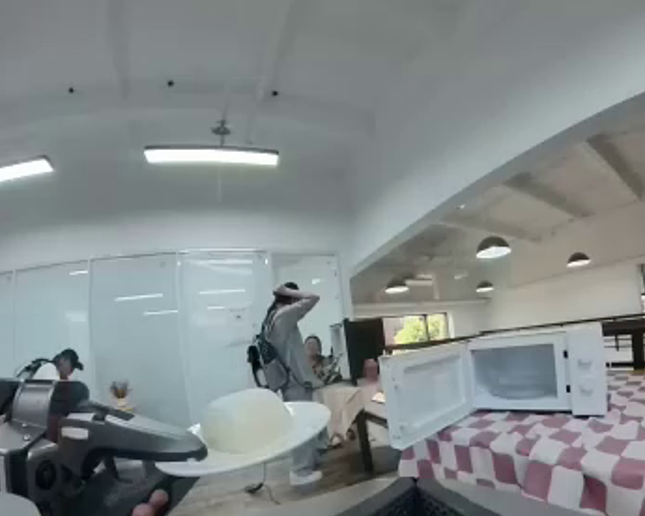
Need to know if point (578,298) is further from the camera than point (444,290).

No

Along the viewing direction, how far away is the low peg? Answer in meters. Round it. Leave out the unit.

No low peg visible

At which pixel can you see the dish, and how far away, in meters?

(258,417), 0.2 m

